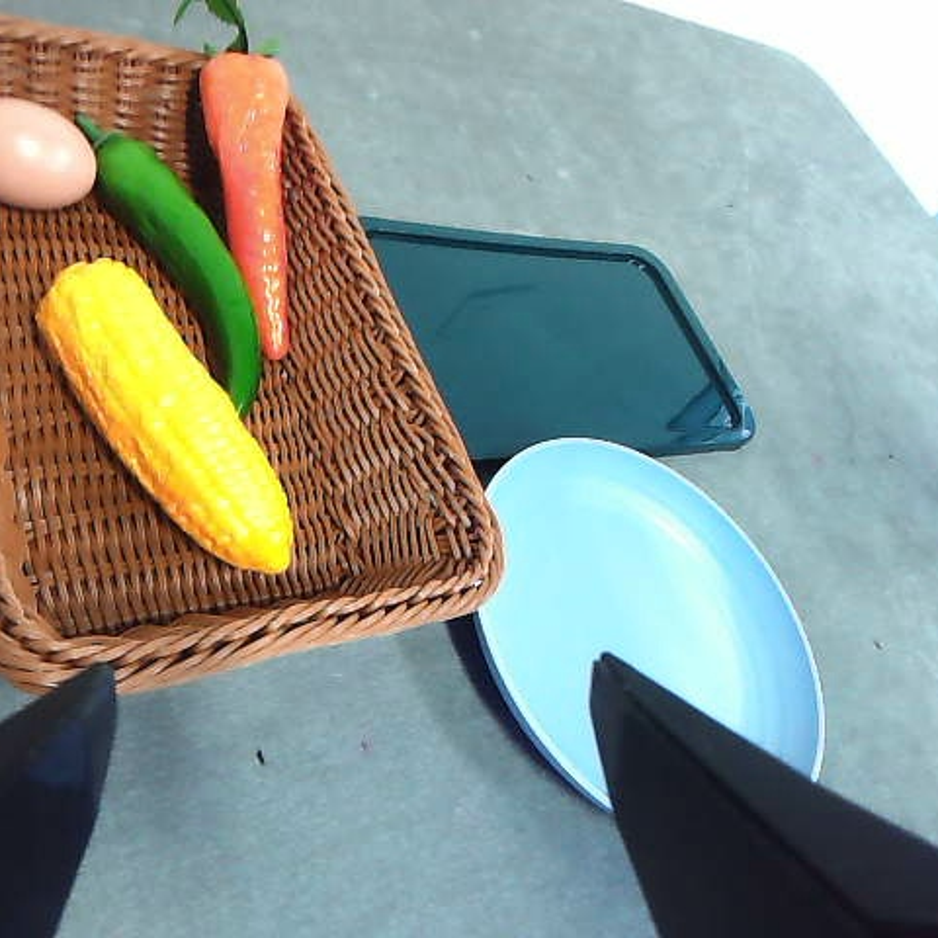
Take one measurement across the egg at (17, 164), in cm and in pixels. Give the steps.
Physical span ≈ 4.5 cm
Endpoints: (7, 206), (34, 102)
Span in pixels = √((34 - 7)² + (206 - 102)²) = 107 px
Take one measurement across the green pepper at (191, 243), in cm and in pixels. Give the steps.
Physical span ≈ 3.0 cm
Endpoints: (161, 264), (216, 228)
Span in pixels = √((216 - 161)² + (264 - 228)²) = 66 px
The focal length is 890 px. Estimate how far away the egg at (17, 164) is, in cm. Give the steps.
Distance = focal length × physical span / span in pixels = 890 × 4.5 / 107 = 37.4 cm
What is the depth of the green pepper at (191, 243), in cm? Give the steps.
Distance = focal length × physical span / span in pixels = 890 × 3.0 / 66 = 40.5 cm
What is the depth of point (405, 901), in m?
0.32
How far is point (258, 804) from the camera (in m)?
0.32
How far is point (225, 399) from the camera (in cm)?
33.5
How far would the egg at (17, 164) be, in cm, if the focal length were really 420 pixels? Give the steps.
Distance = focal length × physical span / span in pixels = 420 × 4.5 / 107 = 17.7 cm
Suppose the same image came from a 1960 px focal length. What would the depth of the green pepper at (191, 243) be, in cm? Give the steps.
Distance = focal length × physical span / span in pixels = 1960 × 3.0 / 66 = 89.1 cm
